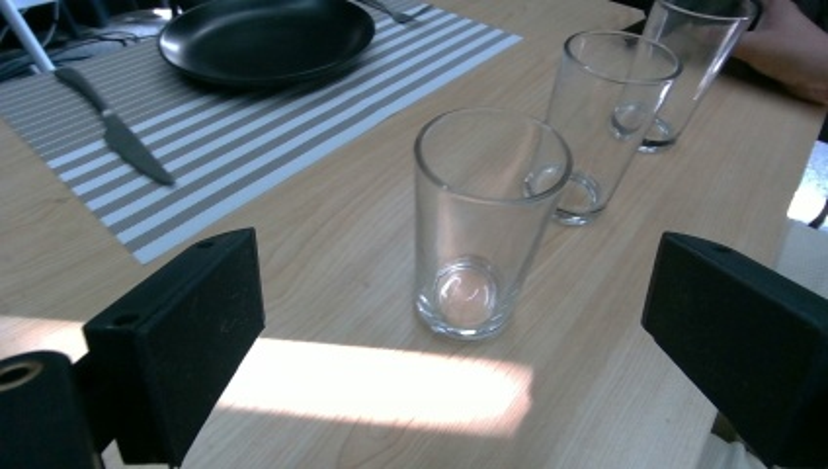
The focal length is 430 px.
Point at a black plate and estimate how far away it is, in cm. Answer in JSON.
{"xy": [239, 43], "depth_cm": 44.3}
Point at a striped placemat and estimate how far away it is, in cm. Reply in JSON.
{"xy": [233, 141], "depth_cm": 34.8}
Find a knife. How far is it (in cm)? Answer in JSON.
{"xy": [122, 141], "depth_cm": 34.0}
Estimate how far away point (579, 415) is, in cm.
21.2
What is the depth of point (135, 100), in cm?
38.5
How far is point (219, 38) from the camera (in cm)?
44.6
